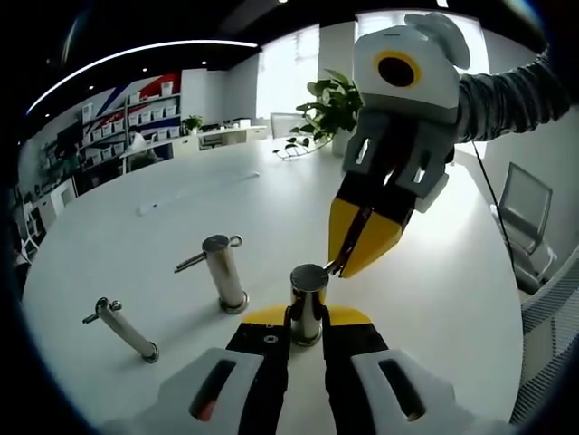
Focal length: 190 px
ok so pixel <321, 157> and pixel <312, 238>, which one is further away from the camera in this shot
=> Pixel <321, 157> sits farther back.
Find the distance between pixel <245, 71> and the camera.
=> 346.5 cm from the camera.
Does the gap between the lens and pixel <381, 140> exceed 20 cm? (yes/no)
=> no
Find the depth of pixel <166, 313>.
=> Depth: 12.4 cm.
